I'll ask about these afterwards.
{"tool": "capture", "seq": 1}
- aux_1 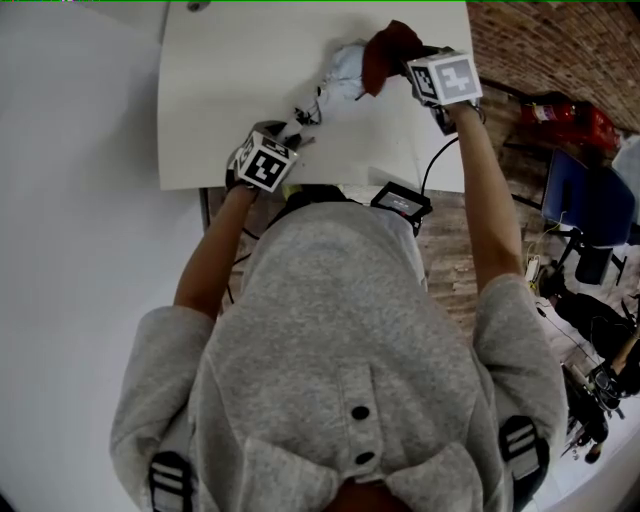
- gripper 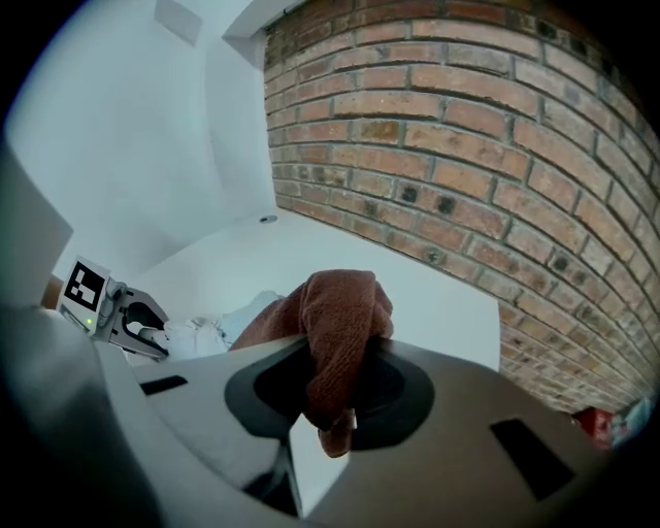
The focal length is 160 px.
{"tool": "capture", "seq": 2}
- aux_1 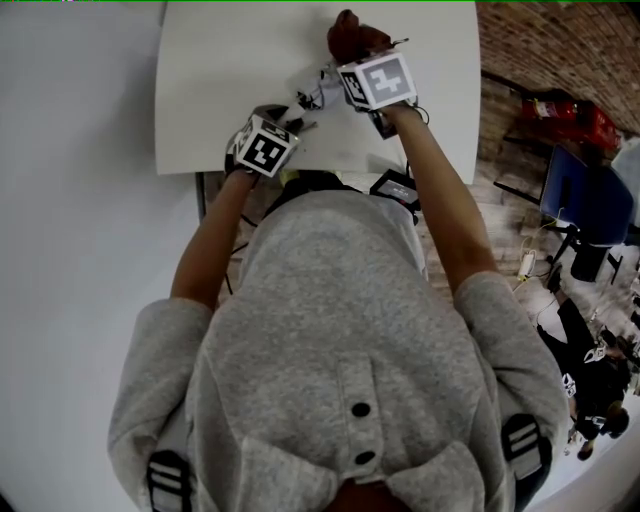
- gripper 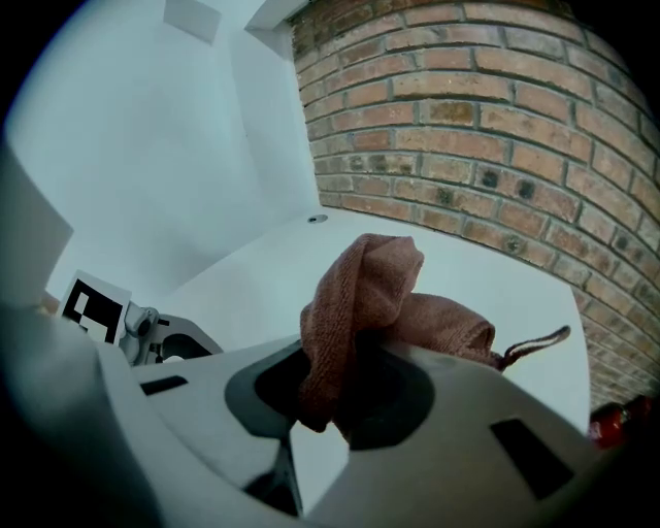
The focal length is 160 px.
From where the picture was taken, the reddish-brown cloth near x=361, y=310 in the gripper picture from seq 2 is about 85 millimetres away.
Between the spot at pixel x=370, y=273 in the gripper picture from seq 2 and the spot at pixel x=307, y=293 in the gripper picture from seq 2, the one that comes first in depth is the spot at pixel x=370, y=273 in the gripper picture from seq 2.
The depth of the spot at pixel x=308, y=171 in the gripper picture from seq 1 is 438 millimetres.
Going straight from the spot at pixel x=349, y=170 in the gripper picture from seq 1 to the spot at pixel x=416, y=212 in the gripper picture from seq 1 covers 193 millimetres.
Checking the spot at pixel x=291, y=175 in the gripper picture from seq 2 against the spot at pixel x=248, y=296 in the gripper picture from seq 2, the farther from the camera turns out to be the spot at pixel x=291, y=175 in the gripper picture from seq 2.
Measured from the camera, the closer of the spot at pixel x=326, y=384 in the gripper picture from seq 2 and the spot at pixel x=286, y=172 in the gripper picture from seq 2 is the spot at pixel x=326, y=384 in the gripper picture from seq 2.
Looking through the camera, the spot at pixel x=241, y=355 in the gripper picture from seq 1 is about 65 millimetres away.
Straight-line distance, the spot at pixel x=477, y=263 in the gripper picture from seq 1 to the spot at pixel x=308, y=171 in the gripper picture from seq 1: 509 millimetres.
